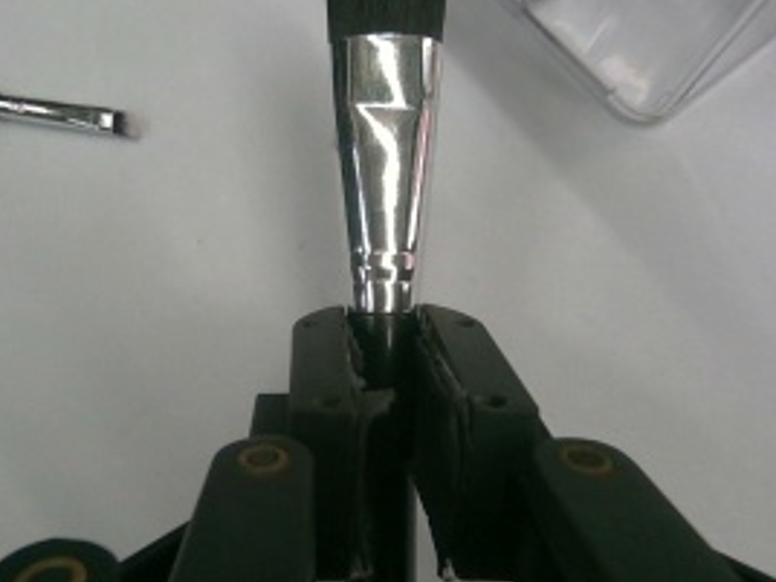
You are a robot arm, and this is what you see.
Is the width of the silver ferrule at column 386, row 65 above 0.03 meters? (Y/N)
N
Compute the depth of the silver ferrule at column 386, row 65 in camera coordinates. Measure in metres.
approx. 0.091 meters
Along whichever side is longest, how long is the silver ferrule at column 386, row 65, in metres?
approx. 0.040 meters
